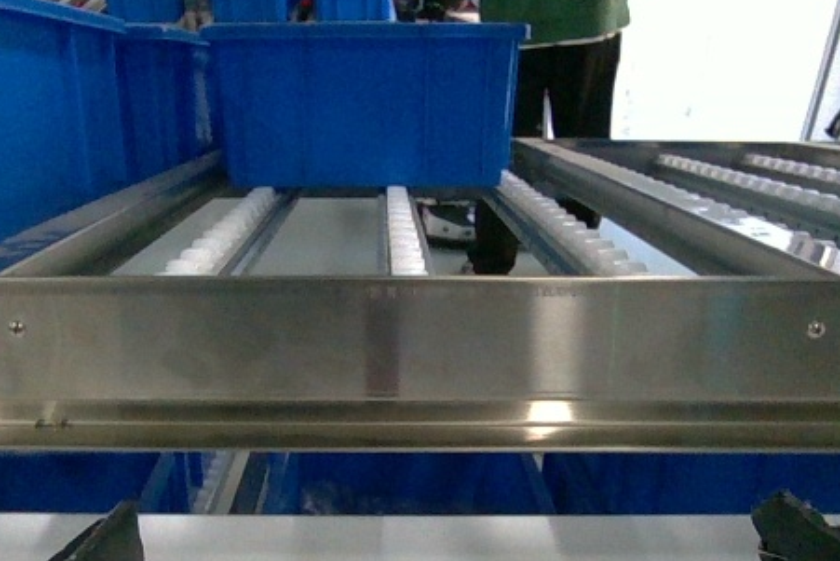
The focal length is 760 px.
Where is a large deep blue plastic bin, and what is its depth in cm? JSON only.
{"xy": [317, 112], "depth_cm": 83.2}
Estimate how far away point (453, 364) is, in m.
0.38
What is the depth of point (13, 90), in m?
0.55
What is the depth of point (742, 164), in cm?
125.6
